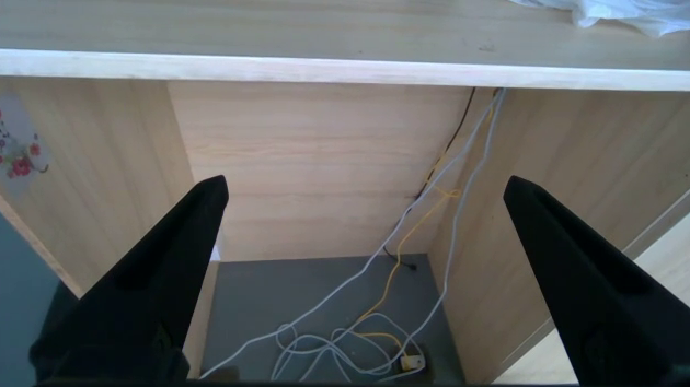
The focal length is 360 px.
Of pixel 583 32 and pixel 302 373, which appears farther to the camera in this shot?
pixel 302 373

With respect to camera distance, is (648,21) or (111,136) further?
(111,136)

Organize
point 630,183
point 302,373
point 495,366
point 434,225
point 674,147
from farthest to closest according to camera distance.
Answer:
point 434,225 > point 302,373 > point 495,366 > point 630,183 > point 674,147

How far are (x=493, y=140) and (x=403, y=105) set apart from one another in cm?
23.5

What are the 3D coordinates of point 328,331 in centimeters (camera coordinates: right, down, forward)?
(-4.7, 42.5, 109.8)

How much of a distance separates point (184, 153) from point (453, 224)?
2.518ft

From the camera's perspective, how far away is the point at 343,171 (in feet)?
3.263

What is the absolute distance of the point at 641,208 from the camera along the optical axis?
531mm

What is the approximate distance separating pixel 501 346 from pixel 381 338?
0.354 meters

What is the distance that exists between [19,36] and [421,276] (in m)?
1.174

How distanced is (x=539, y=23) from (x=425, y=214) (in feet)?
2.740

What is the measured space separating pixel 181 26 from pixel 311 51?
0.106m

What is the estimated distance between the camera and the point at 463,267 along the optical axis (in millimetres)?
1038

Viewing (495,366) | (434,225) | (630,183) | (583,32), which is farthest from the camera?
(434,225)

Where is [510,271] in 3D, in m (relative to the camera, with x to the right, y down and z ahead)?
(0.385, 0.182, 0.830)

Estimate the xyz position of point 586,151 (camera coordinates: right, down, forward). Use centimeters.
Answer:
(41.6, -7.2, 62.2)

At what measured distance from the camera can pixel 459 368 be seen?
1.066 metres

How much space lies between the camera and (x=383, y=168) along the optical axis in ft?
3.302

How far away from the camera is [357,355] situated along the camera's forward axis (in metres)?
1.059

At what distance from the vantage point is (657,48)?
0.335m

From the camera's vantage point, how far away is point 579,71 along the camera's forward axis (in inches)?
11.23

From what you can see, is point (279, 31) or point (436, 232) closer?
point (279, 31)

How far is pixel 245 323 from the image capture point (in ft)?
3.603
